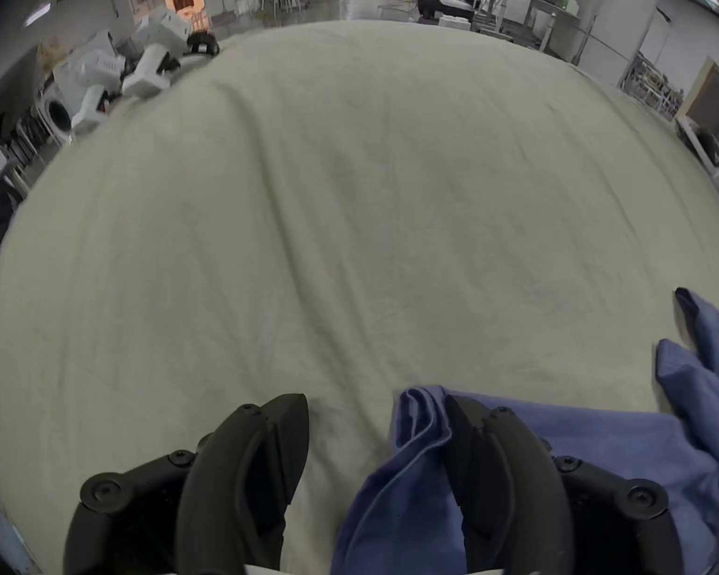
is point x=298, y=258 more distant from the lens than point x=474, y=126
a: No
b: Yes
Answer: a
depth from camera for point x=448, y=214
a: 23.6cm
b: 13.8cm
Answer: b
Let me know whether point x=303, y=372 is farther from the camera than 20cm.
a: No
b: Yes
Answer: a
